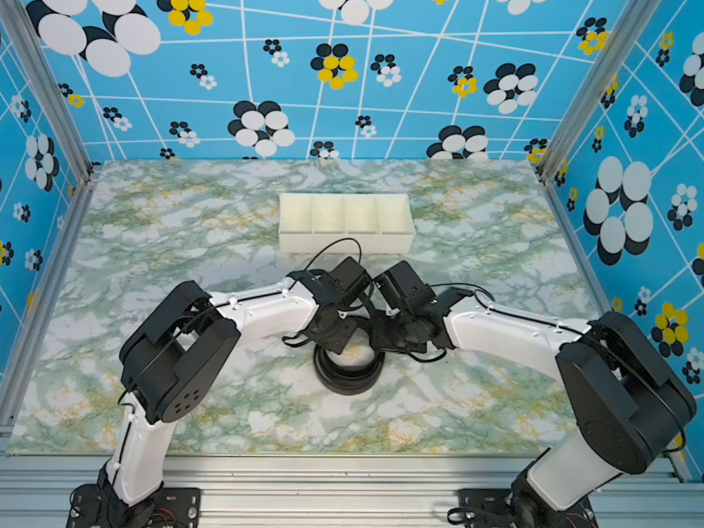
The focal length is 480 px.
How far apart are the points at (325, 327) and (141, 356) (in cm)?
29.6
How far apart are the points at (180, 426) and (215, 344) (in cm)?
42.4
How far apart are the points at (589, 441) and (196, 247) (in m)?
0.796
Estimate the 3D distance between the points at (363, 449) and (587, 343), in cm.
45.0
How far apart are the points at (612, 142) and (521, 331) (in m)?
0.699
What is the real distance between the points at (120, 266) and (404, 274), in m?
0.622
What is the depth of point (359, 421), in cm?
84.6
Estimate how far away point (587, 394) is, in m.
0.464
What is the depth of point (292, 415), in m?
0.853
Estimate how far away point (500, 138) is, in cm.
119.1
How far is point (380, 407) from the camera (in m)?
0.859
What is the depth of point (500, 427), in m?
0.837
